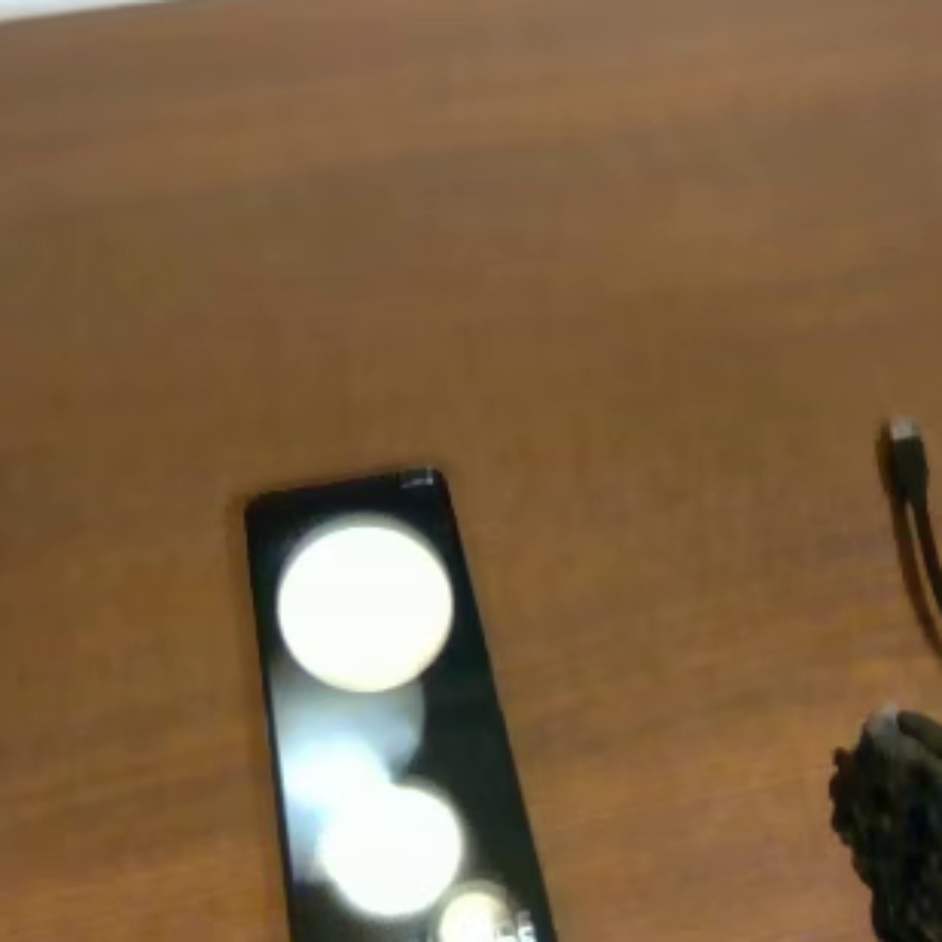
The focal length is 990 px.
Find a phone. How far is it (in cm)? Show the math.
Pixel: (403, 827)
Edge pixels: (271, 746), (497, 708)
Size in pixels = sqrt((497 - 271)^2 + (746 - 708)^2) = 229 px
Physical size ≈ 7.0 cm
Depth = focal length * physical size / size in pixels = 990 * 7.0 / 229 = 30.3 cm
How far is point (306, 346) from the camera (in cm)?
39.6
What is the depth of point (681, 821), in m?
0.289
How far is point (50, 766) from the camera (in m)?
0.302
